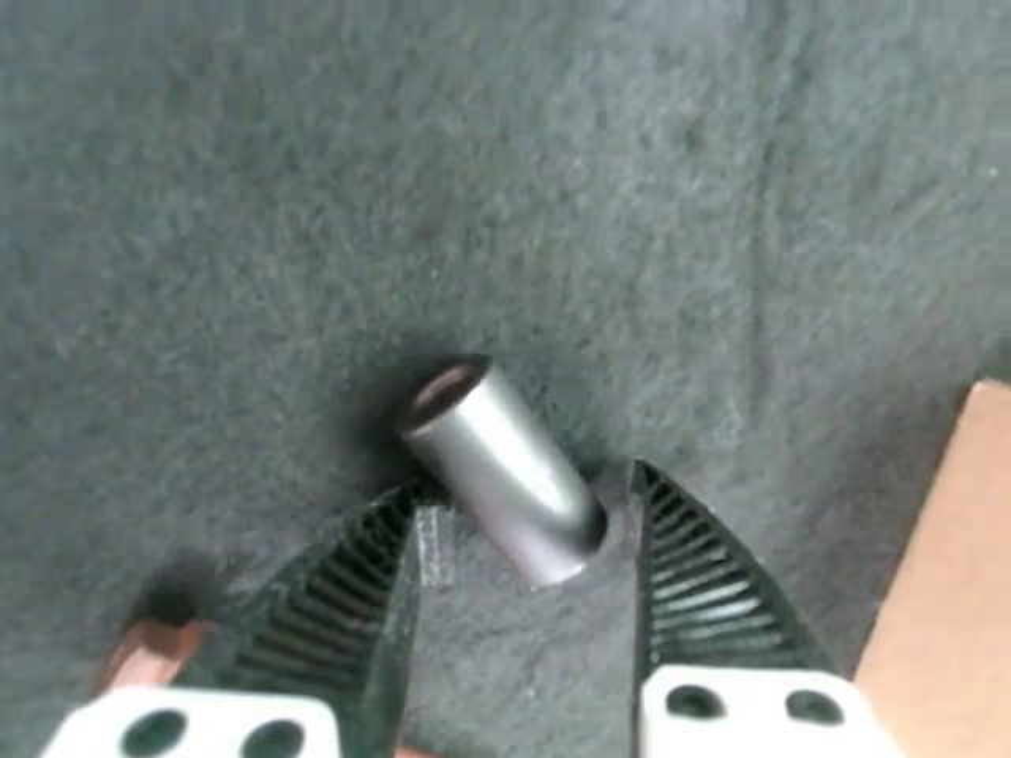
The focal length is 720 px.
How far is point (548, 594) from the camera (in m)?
0.149
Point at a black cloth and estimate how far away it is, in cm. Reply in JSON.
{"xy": [239, 190], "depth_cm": 11.3}
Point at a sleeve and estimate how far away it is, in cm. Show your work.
Position in the image: (503, 468)
Edge pixels: (430, 379), (585, 565)
Size in the image = √((585 − 430)² + (565 − 379)²) = 242 px
True size ≈ 4.1 cm
Distance from the camera = focal length × true size / size in the image = 720 × 4.1 / 242 = 12.2 cm
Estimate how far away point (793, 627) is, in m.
0.089
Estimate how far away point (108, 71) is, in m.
0.104
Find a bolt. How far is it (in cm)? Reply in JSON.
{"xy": [150, 648], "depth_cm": 11.9}
